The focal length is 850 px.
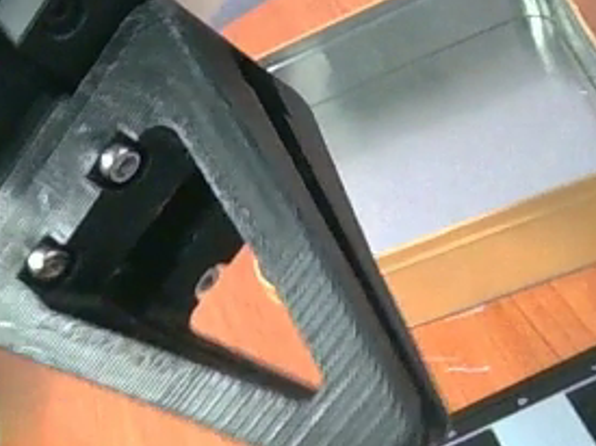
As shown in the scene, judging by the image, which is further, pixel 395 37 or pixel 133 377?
pixel 395 37

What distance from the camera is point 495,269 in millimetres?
394

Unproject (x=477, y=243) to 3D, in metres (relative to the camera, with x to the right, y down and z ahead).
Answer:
(0.077, 0.009, 0.380)

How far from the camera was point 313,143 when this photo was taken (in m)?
0.165

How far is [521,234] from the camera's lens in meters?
0.380

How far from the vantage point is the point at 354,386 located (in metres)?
0.124

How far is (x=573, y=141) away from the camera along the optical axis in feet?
1.474

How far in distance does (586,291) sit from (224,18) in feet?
1.348

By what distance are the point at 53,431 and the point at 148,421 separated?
0.212 feet

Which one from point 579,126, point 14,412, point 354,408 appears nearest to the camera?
point 354,408

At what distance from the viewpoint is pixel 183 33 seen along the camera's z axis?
13.2 cm

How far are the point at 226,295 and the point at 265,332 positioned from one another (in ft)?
0.135

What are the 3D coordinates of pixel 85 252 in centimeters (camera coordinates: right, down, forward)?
(-3.6, 0.5, 14.1)

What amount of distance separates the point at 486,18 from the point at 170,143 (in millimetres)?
412

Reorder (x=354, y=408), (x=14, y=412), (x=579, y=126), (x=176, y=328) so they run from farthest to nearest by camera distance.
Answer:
(x=14, y=412) → (x=579, y=126) → (x=176, y=328) → (x=354, y=408)

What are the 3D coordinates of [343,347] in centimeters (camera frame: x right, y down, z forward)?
(0.6, 1.8, 12.5)

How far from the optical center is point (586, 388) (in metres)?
0.348

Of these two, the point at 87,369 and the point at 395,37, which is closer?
the point at 87,369

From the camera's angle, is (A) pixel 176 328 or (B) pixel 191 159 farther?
(A) pixel 176 328

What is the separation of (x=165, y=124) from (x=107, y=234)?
0.91 inches

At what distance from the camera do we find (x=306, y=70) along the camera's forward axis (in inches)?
20.62

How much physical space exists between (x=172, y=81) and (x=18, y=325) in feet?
0.156

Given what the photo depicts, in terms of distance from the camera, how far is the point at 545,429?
34.4 cm
